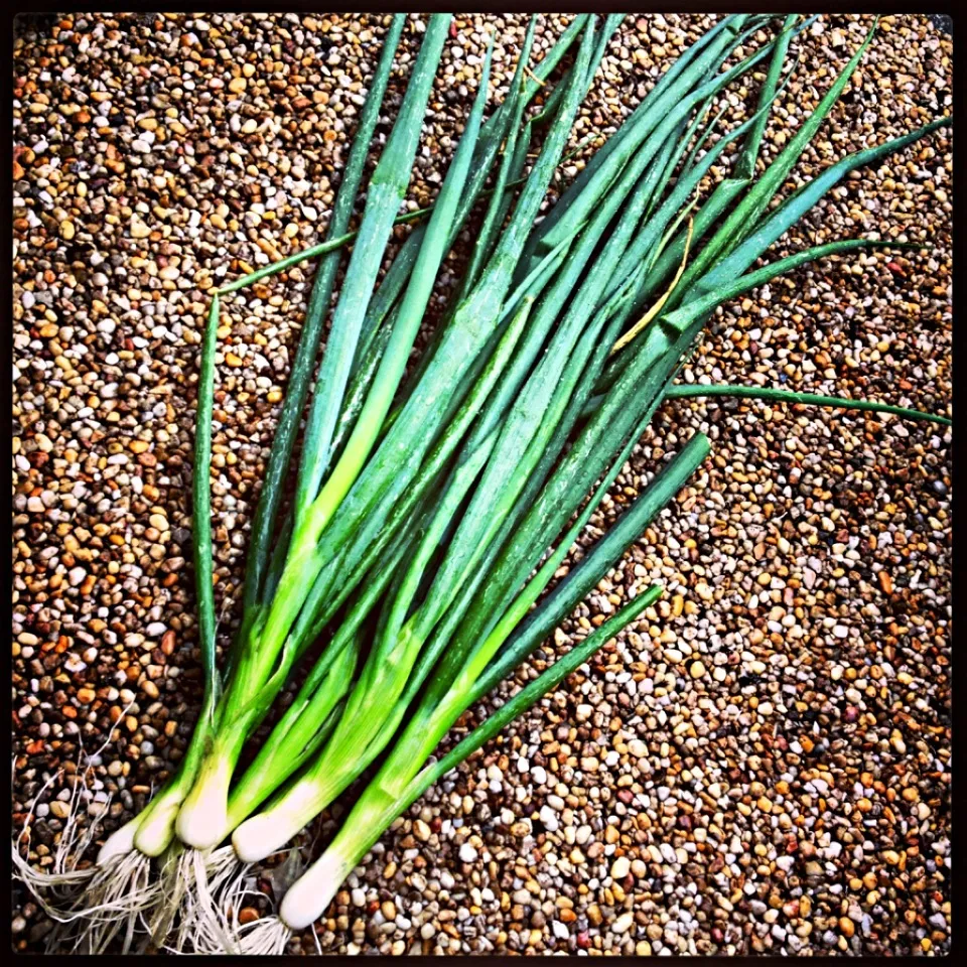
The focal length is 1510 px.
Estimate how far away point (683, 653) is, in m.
0.639
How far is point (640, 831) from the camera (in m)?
0.620
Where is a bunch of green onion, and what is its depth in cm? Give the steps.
Position in the image: (457, 458)
Endpoints: (161, 938), (725, 21)
Span in the image = sqrt((725 - 161)^2 + (938 - 21)^2) = 1077 px
True span ≈ 44.0 cm
Depth = focal length * true span / span in the image = 1510 * 44.0 / 1077 = 61.7 cm
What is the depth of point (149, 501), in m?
0.619
